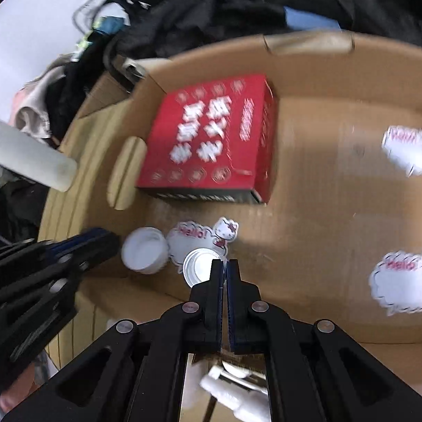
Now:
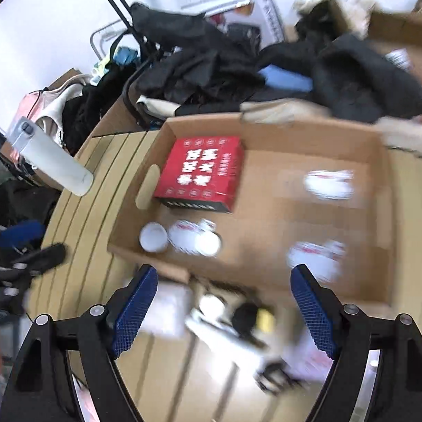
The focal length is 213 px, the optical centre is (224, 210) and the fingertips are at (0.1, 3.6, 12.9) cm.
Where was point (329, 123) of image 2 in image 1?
[399, 50]
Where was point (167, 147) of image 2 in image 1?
[152, 108]
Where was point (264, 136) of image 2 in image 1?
[305, 72]
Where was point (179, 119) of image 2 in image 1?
[167, 62]
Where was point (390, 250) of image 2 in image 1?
out of view
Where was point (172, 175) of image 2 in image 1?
[160, 150]
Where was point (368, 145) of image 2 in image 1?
out of view
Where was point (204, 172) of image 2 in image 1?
[212, 138]
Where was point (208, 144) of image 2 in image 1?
[216, 92]
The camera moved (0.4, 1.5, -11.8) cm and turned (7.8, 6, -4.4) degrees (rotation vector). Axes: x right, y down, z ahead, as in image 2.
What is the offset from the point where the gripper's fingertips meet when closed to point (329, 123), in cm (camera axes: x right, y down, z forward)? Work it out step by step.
Match in image 1: (399, 50)
Lens distortion: too large to triangulate
Estimated depth: about 21.9 cm
Right of the camera: about 12.7 cm
Down from the camera: about -10.5 cm
From the fingertips = (right, down, depth) - fingertips = (12.7, -10.5, 21.9) - (0.1, 3.6, 12.9) = (12.6, -14.1, 9.0) cm
Would closing now pinch that exact spot? no
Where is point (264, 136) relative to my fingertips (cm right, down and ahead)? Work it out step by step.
Match in image 1: (305, 72)
Lens distortion: too large to triangulate
Estimated depth: about 27.4 cm
Right of the camera: about 5.5 cm
Down from the camera: about -10.1 cm
From the fingertips = (right, down, depth) - fingertips = (5.5, -10.1, 27.4) - (0.1, 3.6, 12.9) = (5.4, -13.7, 14.5) cm
Would closing now pinch that exact spot? no
